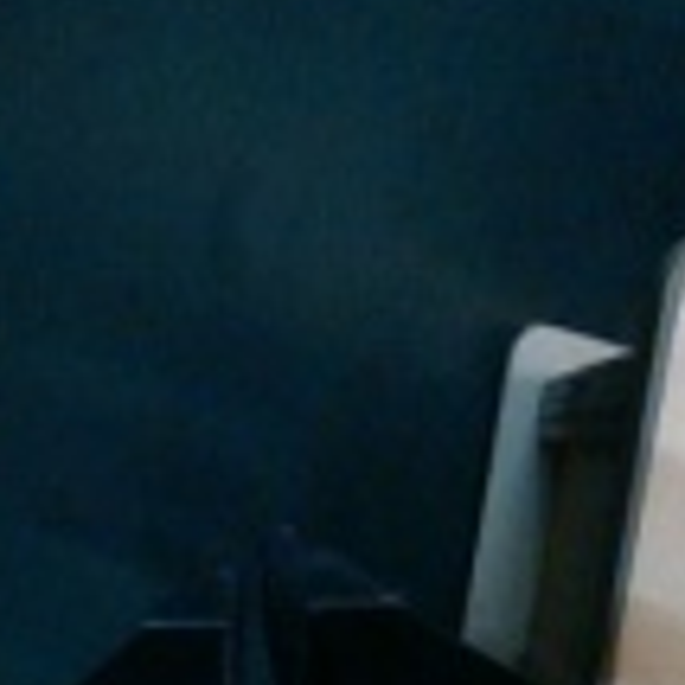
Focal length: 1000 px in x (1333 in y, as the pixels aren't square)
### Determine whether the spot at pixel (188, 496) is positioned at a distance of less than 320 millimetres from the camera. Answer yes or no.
yes

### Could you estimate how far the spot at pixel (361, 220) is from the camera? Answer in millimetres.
255 millimetres

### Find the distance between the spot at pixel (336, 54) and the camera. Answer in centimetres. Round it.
26 centimetres

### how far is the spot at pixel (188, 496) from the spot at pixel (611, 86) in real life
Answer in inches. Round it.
5 inches

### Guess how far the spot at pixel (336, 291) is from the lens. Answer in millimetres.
253 millimetres

